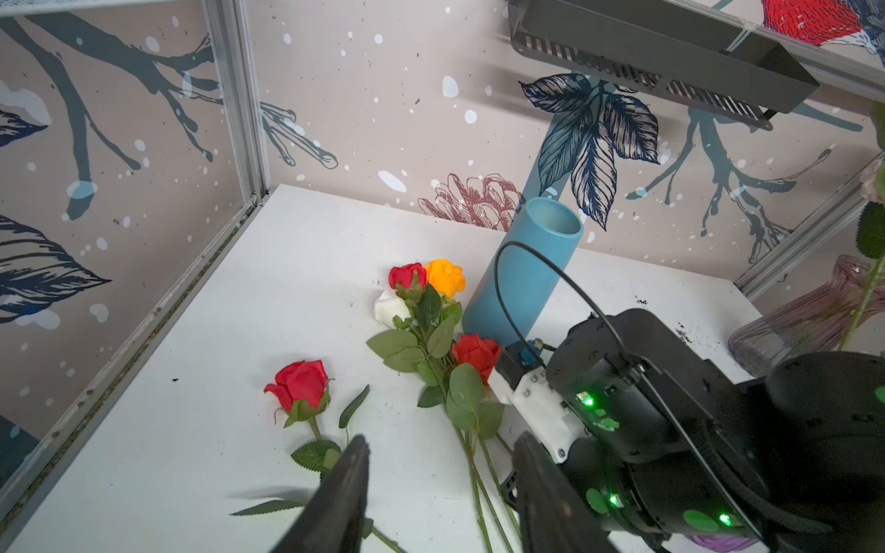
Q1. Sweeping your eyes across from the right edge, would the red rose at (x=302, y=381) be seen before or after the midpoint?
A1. After

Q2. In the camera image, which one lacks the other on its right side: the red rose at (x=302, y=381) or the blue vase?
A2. The blue vase

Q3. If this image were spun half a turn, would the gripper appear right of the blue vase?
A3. Yes

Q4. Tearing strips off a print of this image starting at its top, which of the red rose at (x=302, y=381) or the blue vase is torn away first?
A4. The blue vase

